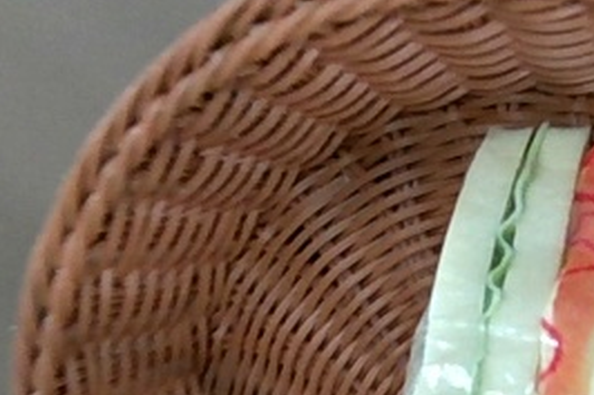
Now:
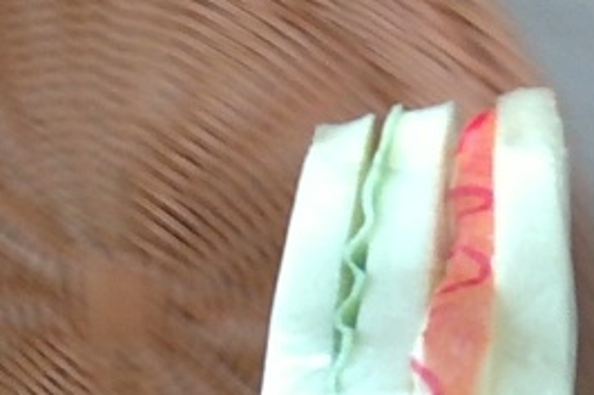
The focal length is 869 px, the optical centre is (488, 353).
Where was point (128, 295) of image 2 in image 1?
out of view
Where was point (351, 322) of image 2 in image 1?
moved
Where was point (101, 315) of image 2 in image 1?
out of view
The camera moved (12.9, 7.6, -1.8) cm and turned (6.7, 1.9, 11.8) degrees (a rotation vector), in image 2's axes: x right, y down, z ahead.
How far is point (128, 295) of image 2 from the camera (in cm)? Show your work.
Same point in image 1: out of view, so can't triangulate
Estimated depth ≈ 27.4 cm
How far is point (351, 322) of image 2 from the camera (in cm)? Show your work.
Same point in image 1: it moved, so can't triangulate
Estimated depth ≈ 13.2 cm
